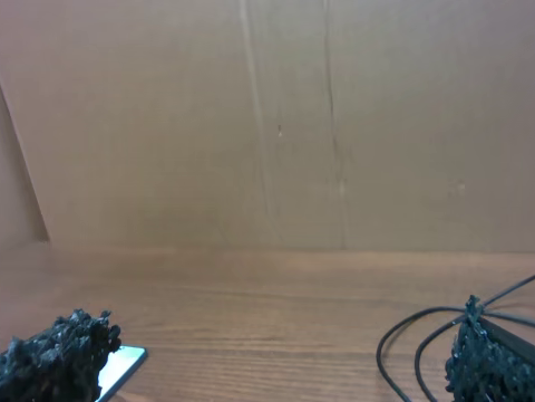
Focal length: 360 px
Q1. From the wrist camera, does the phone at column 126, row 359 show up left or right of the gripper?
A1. Left, no doubt.

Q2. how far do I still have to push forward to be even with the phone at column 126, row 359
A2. 0.250 m.

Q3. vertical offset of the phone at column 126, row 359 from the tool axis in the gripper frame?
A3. The gripper should go 0.293 m down.

